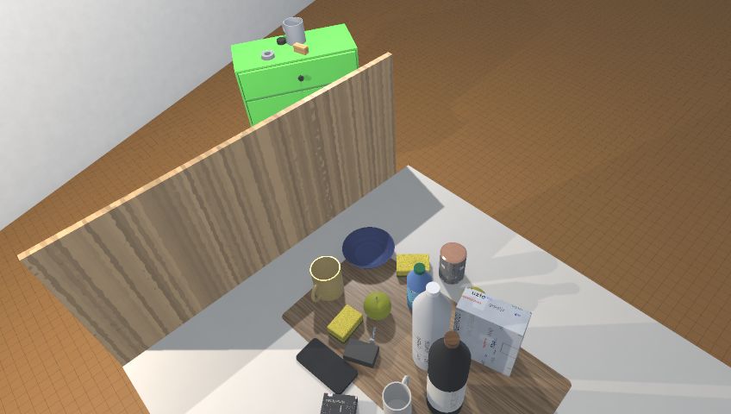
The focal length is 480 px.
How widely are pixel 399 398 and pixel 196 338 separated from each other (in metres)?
0.585

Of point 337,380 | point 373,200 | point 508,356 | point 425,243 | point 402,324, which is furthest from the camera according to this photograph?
point 373,200

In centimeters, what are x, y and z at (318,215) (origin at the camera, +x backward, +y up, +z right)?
(-167.4, -2.8, -16.3)

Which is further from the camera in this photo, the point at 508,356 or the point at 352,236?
the point at 352,236

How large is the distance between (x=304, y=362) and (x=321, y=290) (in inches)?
7.89

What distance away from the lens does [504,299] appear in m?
1.351

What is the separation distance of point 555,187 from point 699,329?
0.925m

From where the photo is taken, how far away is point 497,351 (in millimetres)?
1146

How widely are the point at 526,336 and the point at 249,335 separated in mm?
747

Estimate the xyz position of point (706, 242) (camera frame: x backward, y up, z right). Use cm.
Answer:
(-225.8, -16.8, 159.9)

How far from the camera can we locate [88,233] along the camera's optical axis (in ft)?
3.636

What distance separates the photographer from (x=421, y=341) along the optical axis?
1.124 m

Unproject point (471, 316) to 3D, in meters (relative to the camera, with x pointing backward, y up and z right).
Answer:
(-1.102, -0.250, 0.242)

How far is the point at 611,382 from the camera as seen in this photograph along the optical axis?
1.173 metres

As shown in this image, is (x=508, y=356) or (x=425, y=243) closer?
(x=508, y=356)

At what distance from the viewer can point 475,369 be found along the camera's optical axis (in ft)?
3.998

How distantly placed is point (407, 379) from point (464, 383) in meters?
0.157

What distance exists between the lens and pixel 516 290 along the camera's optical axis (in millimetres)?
1370

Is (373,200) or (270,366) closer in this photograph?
(270,366)

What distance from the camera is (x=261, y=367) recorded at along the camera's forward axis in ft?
4.142

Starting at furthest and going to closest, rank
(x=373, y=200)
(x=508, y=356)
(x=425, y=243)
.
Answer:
(x=373, y=200) > (x=425, y=243) > (x=508, y=356)

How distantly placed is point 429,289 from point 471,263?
456mm

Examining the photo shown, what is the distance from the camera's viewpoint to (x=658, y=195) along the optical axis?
8.145 feet
